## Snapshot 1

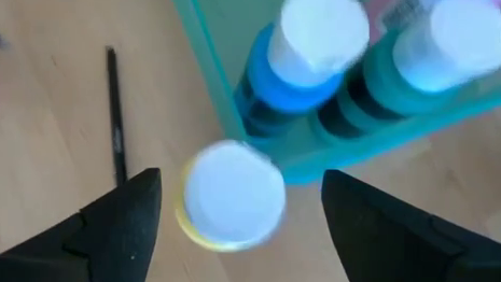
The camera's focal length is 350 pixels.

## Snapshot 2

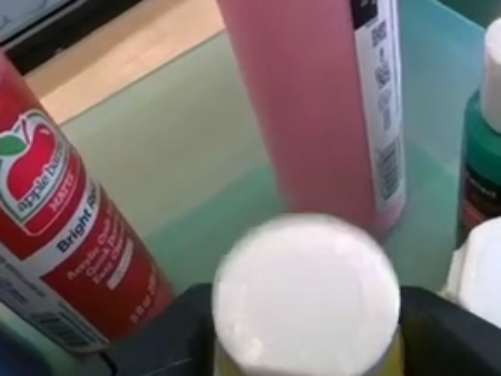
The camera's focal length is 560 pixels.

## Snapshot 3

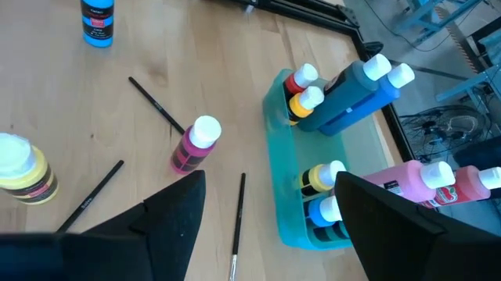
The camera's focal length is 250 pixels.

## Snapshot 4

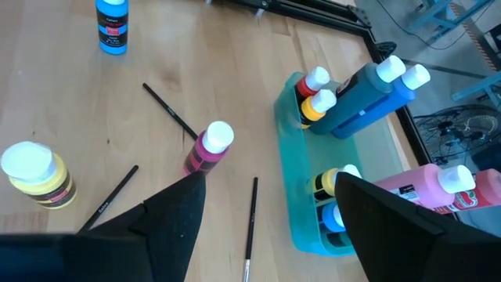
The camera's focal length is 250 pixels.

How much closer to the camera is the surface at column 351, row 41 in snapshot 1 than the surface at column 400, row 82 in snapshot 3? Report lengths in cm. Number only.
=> 24.4
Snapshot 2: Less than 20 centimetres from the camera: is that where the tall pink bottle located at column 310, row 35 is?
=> yes
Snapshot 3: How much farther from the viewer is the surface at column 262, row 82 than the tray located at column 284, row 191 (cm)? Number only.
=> 10.7
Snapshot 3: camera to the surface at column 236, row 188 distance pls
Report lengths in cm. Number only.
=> 34.0
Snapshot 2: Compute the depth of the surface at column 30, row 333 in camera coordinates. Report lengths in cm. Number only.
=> 22.5
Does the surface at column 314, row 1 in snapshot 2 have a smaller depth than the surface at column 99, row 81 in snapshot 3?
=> yes
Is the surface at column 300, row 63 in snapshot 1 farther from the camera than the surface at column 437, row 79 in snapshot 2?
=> no
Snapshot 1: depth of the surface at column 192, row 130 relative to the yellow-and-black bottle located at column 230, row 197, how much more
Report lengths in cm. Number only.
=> 10.2
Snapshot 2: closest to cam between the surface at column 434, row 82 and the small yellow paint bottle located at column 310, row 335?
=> small yellow paint bottle located at column 310, row 335
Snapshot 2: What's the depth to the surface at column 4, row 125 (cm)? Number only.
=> 13.7
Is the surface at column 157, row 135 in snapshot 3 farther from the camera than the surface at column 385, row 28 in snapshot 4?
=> no
